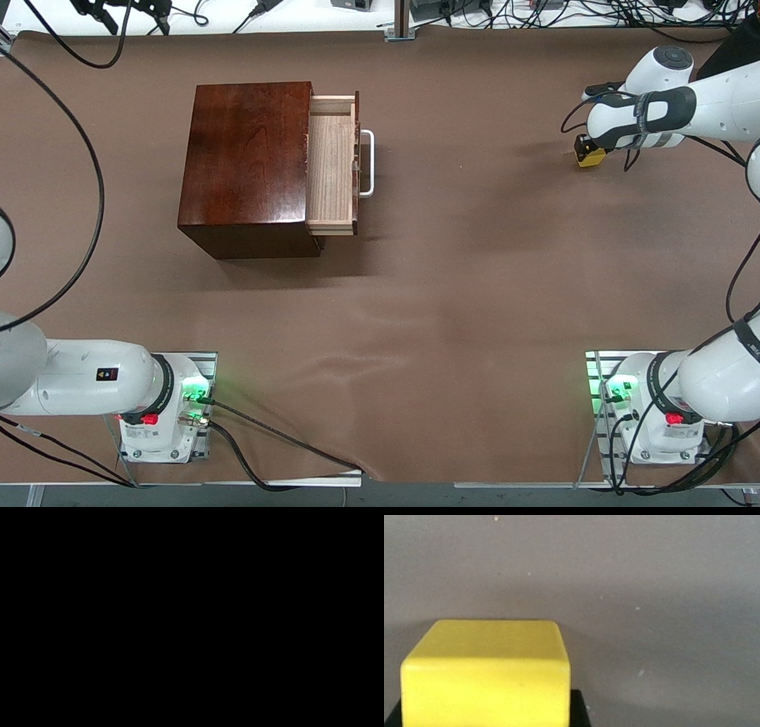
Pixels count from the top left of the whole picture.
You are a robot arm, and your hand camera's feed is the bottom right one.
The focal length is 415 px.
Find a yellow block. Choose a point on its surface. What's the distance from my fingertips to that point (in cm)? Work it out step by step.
Where the fingertips would meet: at (496, 712), depth ≈ 16.4 cm
Yellow block: at (483, 701), depth ≈ 12.1 cm
Forward = object depth - fingertip depth = 12.1 - 16.4 = -4.3 cm
Right of the fingertips ≈ -0.1 cm
Down from the fingertips ≈ -1.9 cm
Straight-line distance = √(forward² + right² + down²) = √((-4.3)² + (-0.1)² + (-1.9)²) = 4.7 cm
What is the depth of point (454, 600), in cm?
16.5
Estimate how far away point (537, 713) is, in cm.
12.1
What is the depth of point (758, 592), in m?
0.16
